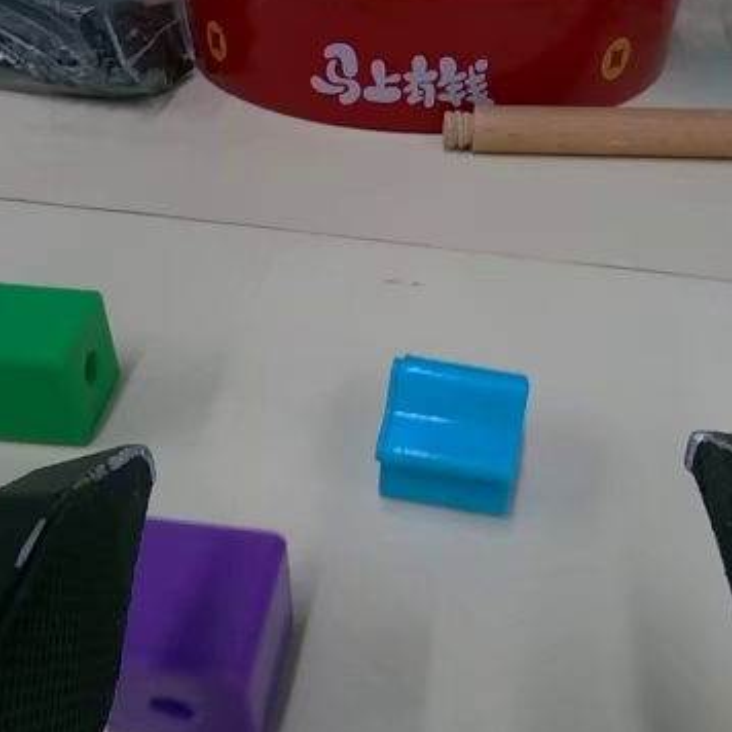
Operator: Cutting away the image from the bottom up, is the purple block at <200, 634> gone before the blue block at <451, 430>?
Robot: yes
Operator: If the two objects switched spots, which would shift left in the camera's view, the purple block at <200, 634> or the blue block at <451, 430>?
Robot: the blue block
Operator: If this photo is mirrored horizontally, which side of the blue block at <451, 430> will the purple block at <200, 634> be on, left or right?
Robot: right
